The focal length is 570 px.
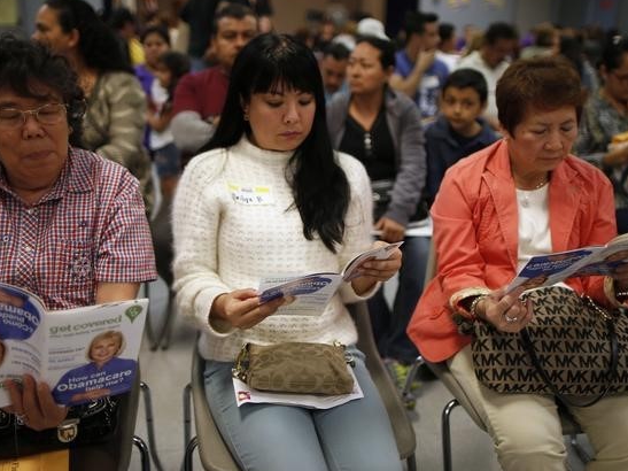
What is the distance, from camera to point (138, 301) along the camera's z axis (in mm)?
1083

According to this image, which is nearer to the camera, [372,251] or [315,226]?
[372,251]

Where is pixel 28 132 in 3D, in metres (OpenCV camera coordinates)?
(-0.66, -0.24, 1.29)

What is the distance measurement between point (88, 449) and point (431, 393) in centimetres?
166

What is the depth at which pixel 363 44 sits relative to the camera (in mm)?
2718

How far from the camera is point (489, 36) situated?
14.1 feet

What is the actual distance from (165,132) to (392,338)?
7.24 feet

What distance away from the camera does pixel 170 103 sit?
3940 mm

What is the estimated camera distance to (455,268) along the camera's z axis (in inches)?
65.0

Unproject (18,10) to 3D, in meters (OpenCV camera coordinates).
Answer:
(-5.41, -4.12, 10.10)

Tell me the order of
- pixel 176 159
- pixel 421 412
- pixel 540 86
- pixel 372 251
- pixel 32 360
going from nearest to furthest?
pixel 32 360
pixel 372 251
pixel 540 86
pixel 421 412
pixel 176 159

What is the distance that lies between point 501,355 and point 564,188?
546mm

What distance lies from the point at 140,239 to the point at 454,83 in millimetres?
1849

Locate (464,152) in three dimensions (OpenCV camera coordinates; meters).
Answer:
(0.73, -0.41, 2.74)

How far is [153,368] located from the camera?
107 inches

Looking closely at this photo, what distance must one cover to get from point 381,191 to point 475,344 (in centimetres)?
121

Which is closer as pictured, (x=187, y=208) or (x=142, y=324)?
(x=142, y=324)

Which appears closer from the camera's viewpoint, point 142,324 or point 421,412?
point 142,324

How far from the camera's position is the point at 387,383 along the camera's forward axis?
5.41ft

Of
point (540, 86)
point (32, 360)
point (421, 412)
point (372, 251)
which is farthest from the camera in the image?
point (421, 412)

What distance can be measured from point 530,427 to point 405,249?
4.09 ft

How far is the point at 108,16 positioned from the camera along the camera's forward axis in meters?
9.24

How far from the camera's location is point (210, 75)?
2727 mm
